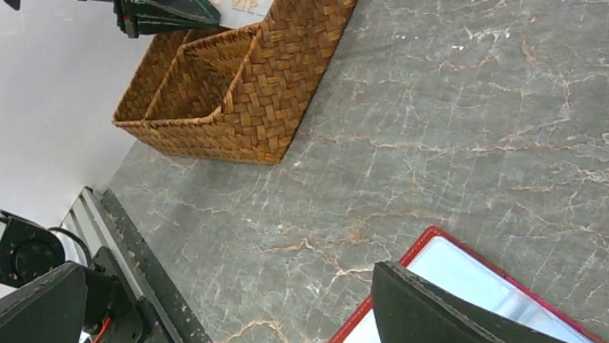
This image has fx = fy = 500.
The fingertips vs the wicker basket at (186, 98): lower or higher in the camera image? In the camera image, the fingertips appear lower than the wicker basket at (186, 98).
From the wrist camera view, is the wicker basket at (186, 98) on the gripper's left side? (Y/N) Y
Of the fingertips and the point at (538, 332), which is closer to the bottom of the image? The point at (538, 332) is closer to the bottom edge than the fingertips.
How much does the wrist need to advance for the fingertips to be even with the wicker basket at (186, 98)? I'd say 14 in.
